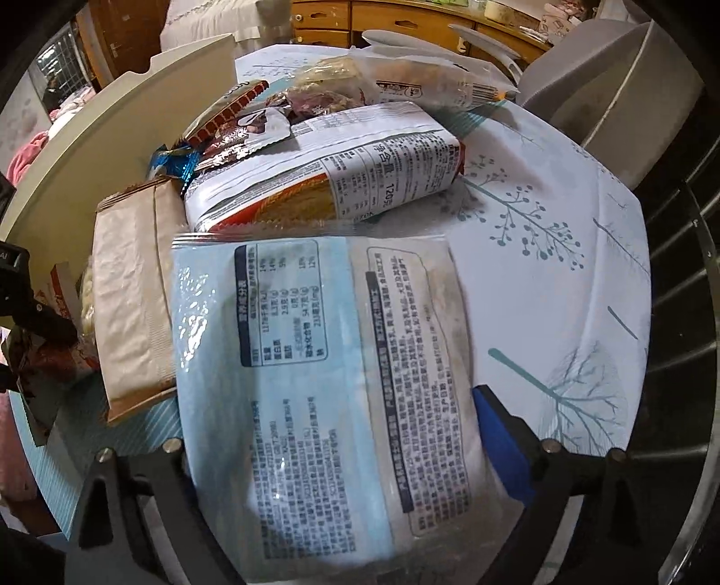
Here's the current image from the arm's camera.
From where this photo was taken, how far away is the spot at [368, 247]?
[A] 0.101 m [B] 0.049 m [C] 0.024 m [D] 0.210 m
A

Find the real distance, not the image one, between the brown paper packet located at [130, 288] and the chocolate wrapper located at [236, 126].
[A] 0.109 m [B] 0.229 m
A

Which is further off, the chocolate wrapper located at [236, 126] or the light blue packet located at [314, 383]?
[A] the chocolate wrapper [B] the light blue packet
A

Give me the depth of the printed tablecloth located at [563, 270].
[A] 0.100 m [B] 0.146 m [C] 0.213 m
B

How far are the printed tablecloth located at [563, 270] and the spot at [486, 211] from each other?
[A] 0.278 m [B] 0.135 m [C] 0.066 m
C

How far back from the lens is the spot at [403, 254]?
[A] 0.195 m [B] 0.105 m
B

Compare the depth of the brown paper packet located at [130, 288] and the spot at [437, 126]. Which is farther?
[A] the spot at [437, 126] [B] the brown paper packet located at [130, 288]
A

